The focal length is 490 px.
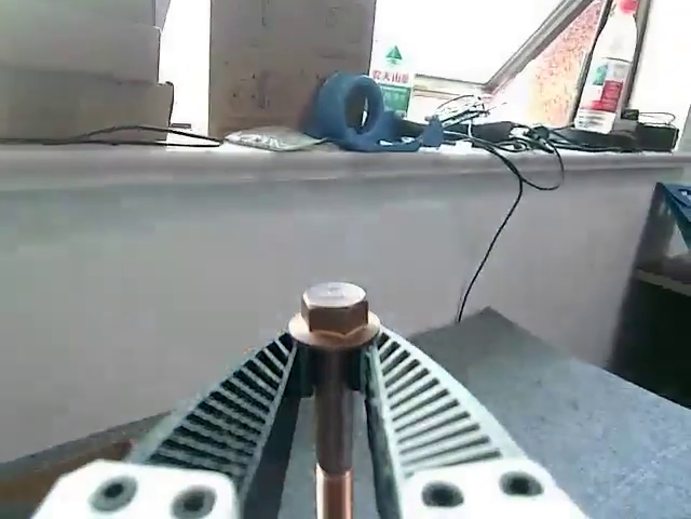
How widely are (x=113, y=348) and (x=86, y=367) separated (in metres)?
0.025

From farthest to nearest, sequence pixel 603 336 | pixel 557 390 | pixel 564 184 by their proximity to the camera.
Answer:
pixel 603 336 > pixel 564 184 > pixel 557 390

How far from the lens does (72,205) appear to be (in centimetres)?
37.5

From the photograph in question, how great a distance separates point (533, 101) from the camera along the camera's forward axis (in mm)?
1146

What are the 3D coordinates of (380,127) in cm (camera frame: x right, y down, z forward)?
(3.7, -13.9, 51.3)

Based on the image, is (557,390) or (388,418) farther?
(557,390)

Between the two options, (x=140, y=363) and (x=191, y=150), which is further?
(x=140, y=363)

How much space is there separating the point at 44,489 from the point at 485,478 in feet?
1.153

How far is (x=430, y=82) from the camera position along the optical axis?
3.456ft

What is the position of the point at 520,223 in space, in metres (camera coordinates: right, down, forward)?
(0.261, -0.053, 0.724)

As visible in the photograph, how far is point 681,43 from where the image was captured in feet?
2.951

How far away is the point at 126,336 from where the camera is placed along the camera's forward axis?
433 millimetres

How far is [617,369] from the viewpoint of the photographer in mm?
1125

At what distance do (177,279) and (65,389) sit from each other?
129mm

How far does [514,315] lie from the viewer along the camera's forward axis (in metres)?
0.796

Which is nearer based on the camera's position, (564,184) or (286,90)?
(286,90)

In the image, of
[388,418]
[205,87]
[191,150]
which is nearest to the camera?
[388,418]

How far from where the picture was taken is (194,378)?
19.19 inches

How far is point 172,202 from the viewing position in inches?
16.45

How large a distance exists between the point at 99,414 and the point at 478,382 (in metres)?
0.401

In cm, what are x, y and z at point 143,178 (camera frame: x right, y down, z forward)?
(-15.8, -6.2, 38.2)

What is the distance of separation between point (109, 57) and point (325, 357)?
1.103 feet

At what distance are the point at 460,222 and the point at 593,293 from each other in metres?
0.449
